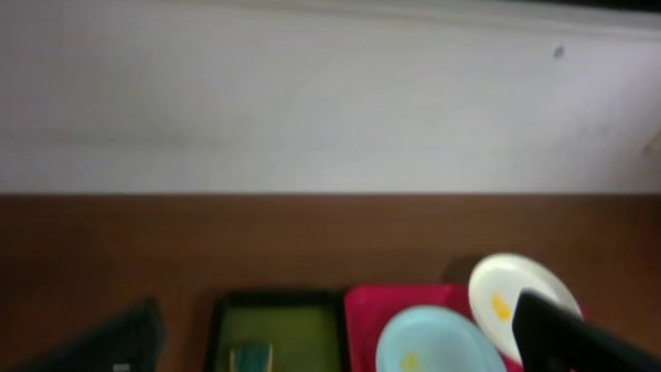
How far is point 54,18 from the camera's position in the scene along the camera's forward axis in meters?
0.503

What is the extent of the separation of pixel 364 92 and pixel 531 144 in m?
0.385

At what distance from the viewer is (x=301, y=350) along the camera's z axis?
0.511 metres

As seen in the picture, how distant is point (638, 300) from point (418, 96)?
0.569 m

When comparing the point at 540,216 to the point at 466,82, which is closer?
the point at 466,82

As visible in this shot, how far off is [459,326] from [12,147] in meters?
0.804

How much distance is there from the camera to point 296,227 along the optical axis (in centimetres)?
69.0

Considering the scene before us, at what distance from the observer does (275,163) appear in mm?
703

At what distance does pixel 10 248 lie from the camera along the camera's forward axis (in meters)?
0.593

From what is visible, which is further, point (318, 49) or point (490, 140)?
point (490, 140)

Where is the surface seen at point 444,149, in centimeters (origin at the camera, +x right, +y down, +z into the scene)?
(23.1, -7.4, 72.1)

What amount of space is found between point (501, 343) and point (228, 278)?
0.442m

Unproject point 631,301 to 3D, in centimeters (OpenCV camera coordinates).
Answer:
(56.7, 21.8, 65.1)

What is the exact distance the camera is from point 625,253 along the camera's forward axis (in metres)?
0.750

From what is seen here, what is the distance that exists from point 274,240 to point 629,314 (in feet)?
2.175

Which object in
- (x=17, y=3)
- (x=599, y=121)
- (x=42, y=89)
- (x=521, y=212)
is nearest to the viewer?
(x=17, y=3)

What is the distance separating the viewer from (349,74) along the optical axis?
1.954 feet

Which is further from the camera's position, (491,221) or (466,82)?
(491,221)

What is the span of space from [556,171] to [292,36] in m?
0.655

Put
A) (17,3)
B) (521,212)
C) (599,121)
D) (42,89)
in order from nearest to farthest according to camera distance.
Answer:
(17,3) → (42,89) → (599,121) → (521,212)

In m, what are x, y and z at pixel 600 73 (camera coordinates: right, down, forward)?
(0.498, -0.207, 0.637)

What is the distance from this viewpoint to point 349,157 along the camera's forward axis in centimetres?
71.0

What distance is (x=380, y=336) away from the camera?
21.12 inches
